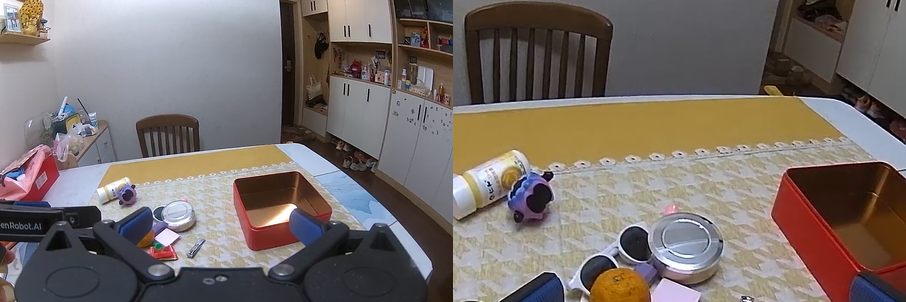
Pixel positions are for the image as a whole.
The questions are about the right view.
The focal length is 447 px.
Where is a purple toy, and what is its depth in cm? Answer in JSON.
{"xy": [532, 198], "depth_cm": 44.5}
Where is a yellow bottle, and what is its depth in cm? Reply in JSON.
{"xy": [486, 183], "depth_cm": 45.5}
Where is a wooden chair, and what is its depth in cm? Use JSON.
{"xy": [538, 52], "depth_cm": 124.7}
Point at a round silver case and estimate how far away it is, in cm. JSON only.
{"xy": [686, 246], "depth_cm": 43.5}
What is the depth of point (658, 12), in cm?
139.7
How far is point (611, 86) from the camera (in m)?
1.47
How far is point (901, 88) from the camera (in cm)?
248.6
